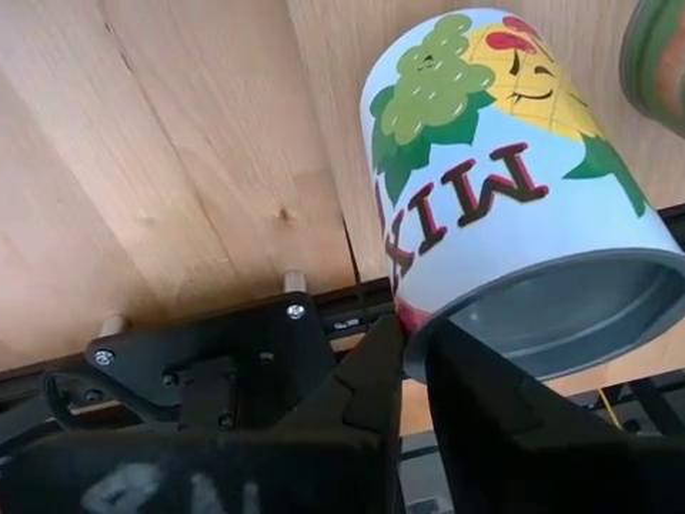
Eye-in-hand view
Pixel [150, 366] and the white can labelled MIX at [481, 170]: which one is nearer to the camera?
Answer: white can labelled MIX at [481, 170]
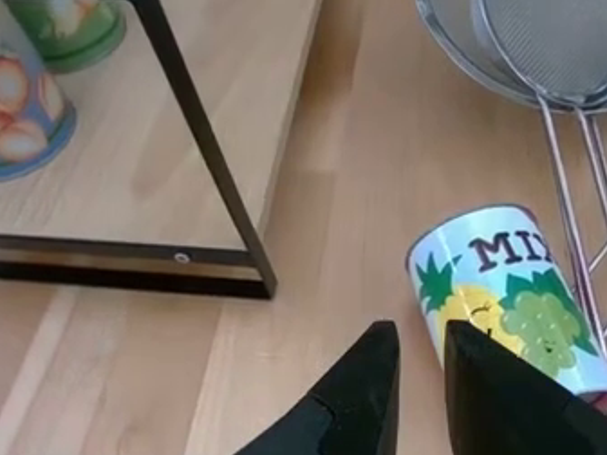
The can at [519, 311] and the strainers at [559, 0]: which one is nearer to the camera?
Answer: can
